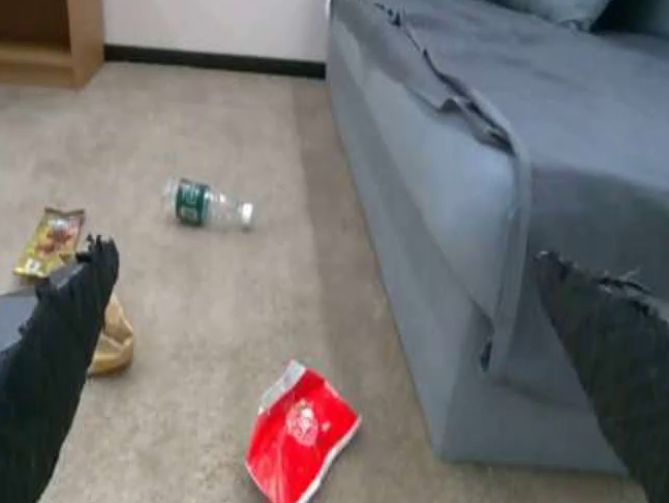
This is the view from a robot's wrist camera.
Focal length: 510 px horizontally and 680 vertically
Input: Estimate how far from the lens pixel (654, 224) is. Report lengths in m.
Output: 0.470 m
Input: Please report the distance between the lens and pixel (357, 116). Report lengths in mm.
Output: 1124 mm
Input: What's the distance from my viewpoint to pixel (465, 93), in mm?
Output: 610 mm
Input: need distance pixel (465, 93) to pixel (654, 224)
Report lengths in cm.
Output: 22.5 cm
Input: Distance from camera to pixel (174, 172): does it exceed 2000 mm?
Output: No
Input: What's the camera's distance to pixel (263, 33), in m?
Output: 1.818 m
